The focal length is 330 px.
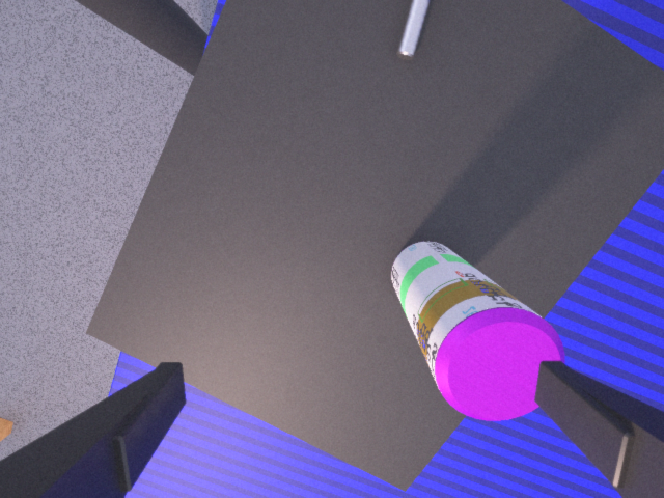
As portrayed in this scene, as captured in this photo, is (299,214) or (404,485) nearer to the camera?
(299,214)

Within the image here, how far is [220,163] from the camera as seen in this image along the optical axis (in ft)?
0.813

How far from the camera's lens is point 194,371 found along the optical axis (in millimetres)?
291

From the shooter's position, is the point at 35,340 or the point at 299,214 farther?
the point at 35,340

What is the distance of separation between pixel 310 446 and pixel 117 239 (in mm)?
984

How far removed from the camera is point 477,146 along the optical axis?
24.0 centimetres

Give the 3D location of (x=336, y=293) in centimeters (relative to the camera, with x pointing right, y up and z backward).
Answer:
(0.4, -3.6, -26.9)

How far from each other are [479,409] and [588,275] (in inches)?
7.60

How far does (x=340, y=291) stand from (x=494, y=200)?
13.7cm

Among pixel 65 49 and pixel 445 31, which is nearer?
pixel 445 31

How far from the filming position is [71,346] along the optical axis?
1.110 meters

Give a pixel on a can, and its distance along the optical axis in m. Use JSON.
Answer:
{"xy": [473, 333], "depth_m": 0.129}

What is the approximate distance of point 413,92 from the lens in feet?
0.762

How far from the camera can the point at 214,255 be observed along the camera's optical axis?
26.5 centimetres

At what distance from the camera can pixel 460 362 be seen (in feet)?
0.434

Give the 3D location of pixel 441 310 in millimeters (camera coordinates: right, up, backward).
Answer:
(50, -28, -150)

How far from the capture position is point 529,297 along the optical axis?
0.870 feet

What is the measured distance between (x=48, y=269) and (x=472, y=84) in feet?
4.292
